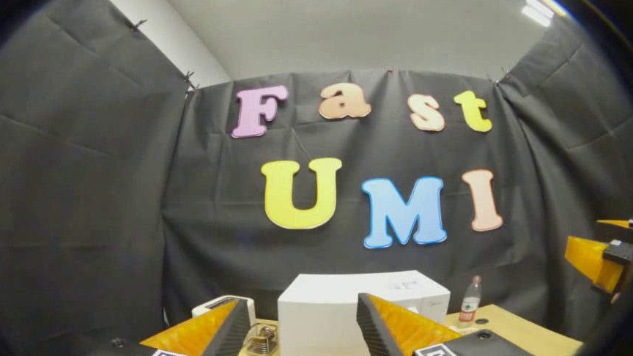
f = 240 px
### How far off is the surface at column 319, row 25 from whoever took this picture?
About 1937 mm.

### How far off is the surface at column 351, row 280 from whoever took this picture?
About 688 mm.

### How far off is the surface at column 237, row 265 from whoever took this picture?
About 904 mm.

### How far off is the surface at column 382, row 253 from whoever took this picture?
About 912 mm.

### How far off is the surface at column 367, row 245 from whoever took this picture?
About 925 mm.

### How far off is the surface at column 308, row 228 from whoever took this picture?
About 947 mm.

